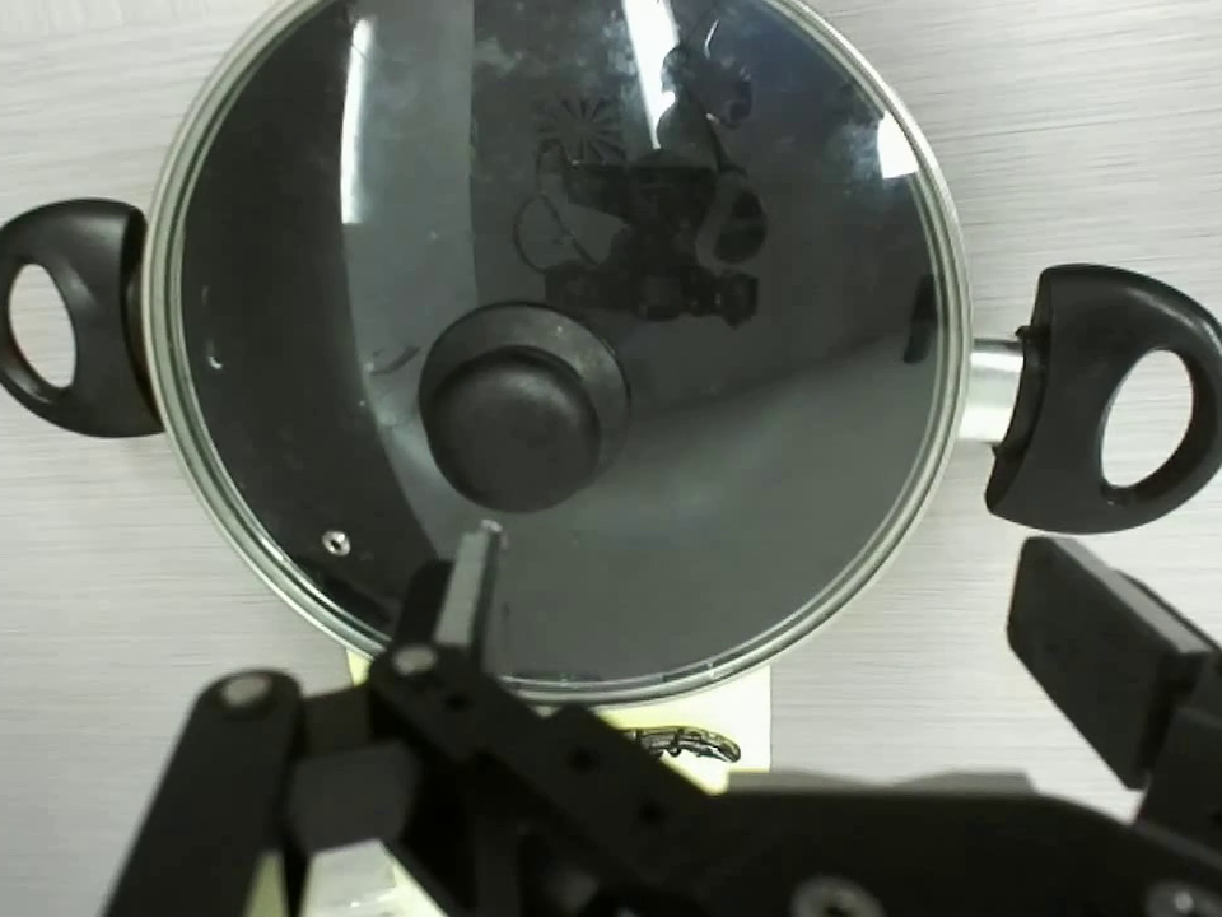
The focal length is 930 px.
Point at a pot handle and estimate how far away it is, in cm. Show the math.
Position in the image: (1064, 426)
Opposite edges: (1097, 532), (1151, 279)
Size in the image = √((1151 − 1097)² + (532 − 279)²) = 259 px
Actual size ≈ 7.6 cm
Depth = focal length × actual size / size in the image = 930 × 7.6 / 259 = 27.3 cm
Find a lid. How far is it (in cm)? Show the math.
Position in the image: (756, 433)
Opposite edges: (152, 355), (969, 355)
Size in the image = 969 − 152 = 817 px
Actual size ≈ 24.8 cm
Depth = focal length × actual size / size in the image = 930 × 24.8 / 817 = 28.2 cm
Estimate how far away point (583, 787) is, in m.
0.09
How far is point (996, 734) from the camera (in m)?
0.45
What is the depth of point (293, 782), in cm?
9.8
